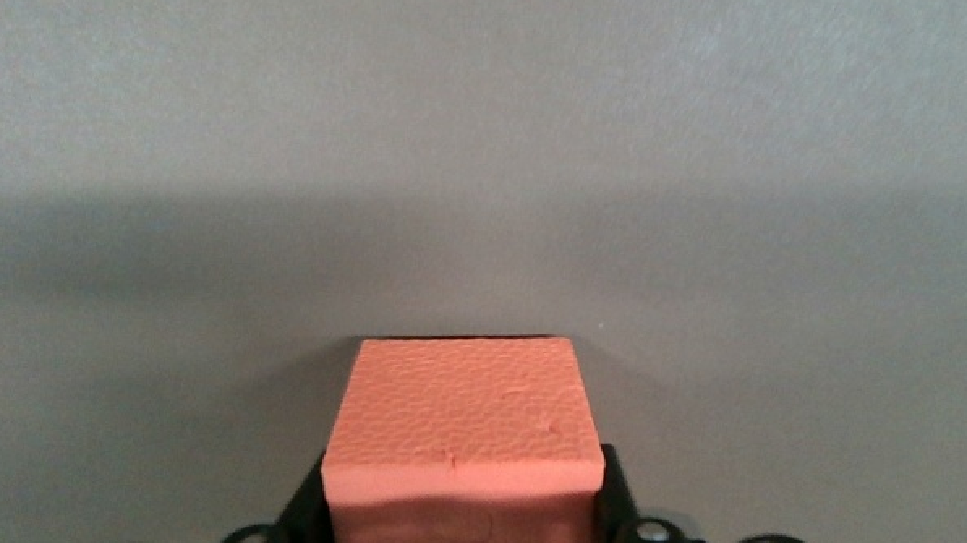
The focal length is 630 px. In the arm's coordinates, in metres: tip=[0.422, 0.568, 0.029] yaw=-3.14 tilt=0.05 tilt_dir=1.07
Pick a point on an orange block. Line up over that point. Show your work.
Orange block: pixel (460, 444)
Going straight down, the gripper lands at: (469, 472)
Gap right in the image ≈ 0.001 m
Gap up in the image ≈ 0.020 m
Image right, in the arm's axes = (cos(yaw), sin(yaw)) = (cos(-3.14), sin(-3.14)) = (-1.000, -0.002)
Image up, in the arm's axes = (-sin(yaw), cos(yaw)) = (0.002, -1.000)
Move = gap right · image right + gap up · image up = 0.001 · (-1.000, -0.002) + 0.020 · (0.002, -1.000) = (-0.001, -0.020) m
Target = tip + move = (0.422, 0.568) + (-0.001, -0.020) = (0.421, 0.548) m
Length of the move = √((-0.001)² + (-0.020)²) = 0.02002 m
Already lined up (within 0.02 m)? 0.02002 ≥ 0.02, so no
